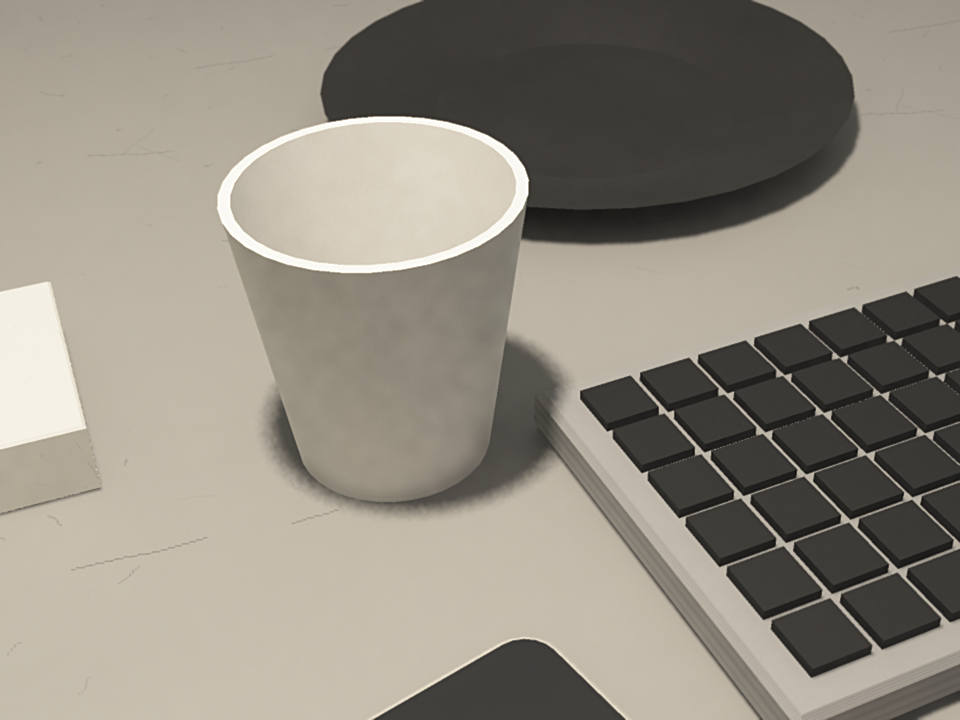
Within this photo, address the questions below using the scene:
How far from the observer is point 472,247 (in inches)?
12.99

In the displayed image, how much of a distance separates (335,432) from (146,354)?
10.2 centimetres

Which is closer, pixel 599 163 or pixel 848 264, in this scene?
pixel 848 264

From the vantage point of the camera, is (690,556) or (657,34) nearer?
(690,556)

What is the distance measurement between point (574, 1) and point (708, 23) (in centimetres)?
6.2

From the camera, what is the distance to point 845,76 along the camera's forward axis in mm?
544

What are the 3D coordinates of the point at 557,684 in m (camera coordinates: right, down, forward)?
(0.018, 0.074, 0.318)

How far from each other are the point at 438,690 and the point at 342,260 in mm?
135

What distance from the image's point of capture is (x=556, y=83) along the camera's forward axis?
57.6cm

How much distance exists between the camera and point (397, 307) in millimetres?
331

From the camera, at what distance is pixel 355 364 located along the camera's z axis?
34.4 cm

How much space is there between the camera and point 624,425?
0.382 metres

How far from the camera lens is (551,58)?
0.596 meters

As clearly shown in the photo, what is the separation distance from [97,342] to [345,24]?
252 mm

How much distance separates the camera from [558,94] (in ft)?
1.863

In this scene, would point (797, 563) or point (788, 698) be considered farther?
point (797, 563)

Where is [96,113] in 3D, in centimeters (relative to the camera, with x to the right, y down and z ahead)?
(-15.7, -10.1, 57.5)

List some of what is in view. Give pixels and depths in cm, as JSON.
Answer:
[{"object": "cup", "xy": [381, 331], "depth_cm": 33.6}]
